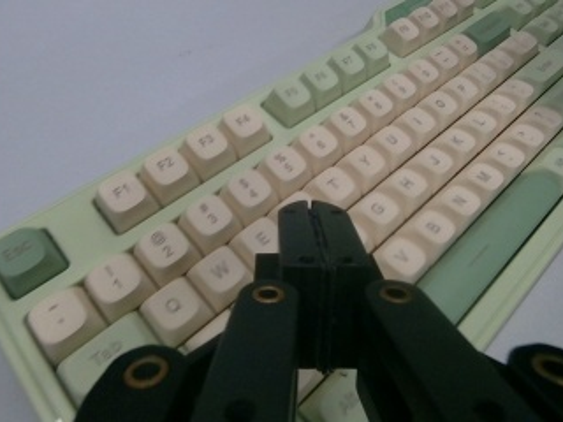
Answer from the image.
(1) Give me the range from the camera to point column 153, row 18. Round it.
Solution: About 11 inches
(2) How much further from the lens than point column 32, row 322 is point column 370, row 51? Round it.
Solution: About 3 inches
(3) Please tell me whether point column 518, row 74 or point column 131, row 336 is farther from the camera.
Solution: Point column 518, row 74
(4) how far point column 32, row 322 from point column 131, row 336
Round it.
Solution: About 1 inch
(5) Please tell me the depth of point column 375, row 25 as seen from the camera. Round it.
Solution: About 9 inches
